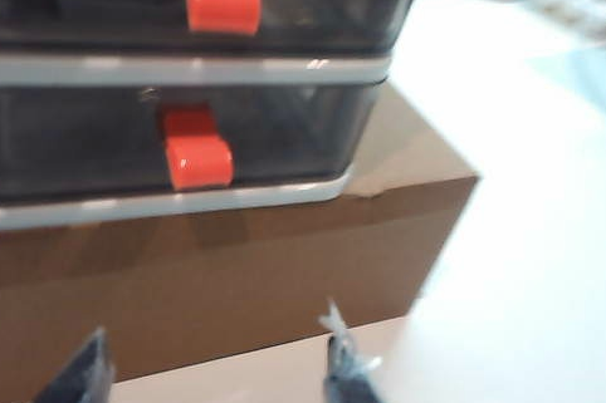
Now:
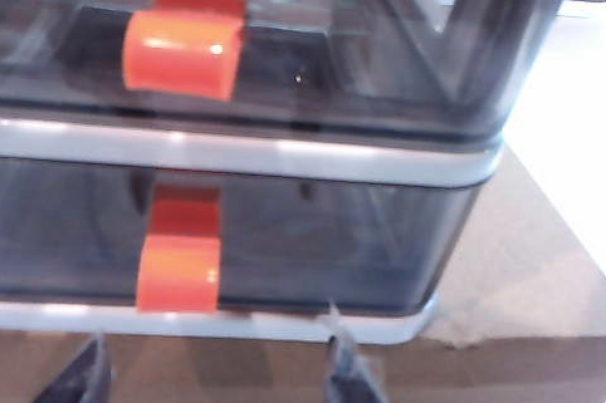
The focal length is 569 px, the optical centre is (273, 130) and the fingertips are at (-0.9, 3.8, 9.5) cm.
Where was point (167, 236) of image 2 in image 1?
[184, 138]
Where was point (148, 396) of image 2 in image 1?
[160, 263]
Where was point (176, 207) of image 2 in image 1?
[183, 117]
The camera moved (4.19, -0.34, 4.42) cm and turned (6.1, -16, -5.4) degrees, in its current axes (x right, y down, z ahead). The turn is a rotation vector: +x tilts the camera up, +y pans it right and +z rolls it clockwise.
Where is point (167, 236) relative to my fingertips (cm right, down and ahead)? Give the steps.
Same point in image 1: (184, 138)
Lens distortion: small
With the camera's turn undone = (184, 138) rotated by (-6.1, 16, 5.4) degrees = (341, 198)
Parallax in x = 341 - 167 = 174 px
Pixels from centre = 341 - 273 = 68 px
Depth = (focal length × move right - pixels from centre × move ahead) / parallax = (569 × 4.19 - 68 × 4.42) / 174 = (2384.11 - 300.56) / 174 = 2083.55 / 174 = 12.0 cm
Right of the camera = (x - centre x) × depth / focal length = (167 - 273) × 12.0 / 569 = -2.2 cm
Down from the camera = (y - centre y) × depth / focal length = (236 - 130) × 12.0 / 569 = 2.2 cm
Offset = (right, down, depth) - fingertips = (-2.2, 2.2, 12.0) - (-0.9, 3.8, 9.5) = (-1.3, -1.6, 2.5) cm
If I closed now, would that point be between the fingertips? no
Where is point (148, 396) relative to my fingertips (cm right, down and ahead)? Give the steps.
Same point in image 1: (160, 263)
Lens distortion: small
With the camera's turn undone = (160, 263) rotated by (-6.1, 16, 5.4) degrees = (304, 322)
Parallax in x = 304 - 148 = 156 px
Pixels from centre = 304 - 273 = 31 px
Depth = (focal length × move right - pixels from centre × move ahead) / parallax = (569 × 4.19 - 31 × 4.42) / 156 = (2384.11 - 137.02) / 156 = 2247.09 / 156 = 14.4 cm
Right of the camera = (x - centre x) × depth / focal length = (148 - 273) × 14.4 / 569 = -3.2 cm
Down from the camera = (y - centre y) × depth / focal length = (396 - 130) × 14.4 / 569 = 6.7 cm
Offset = (right, down, depth) - fingertips = (-3.2, 6.7, 14.4) - (-0.9, 3.8, 9.5) = (-2.3, 2.9, 4.9) cm
If I closed now, would that point be between the fingertips? no
